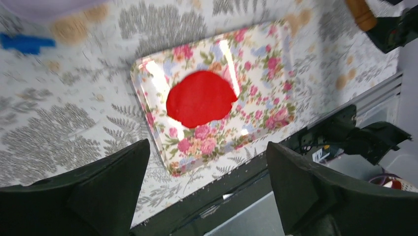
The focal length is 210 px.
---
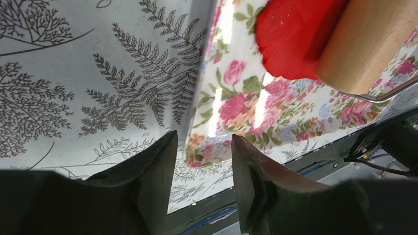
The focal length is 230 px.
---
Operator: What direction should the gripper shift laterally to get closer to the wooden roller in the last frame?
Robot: Right.
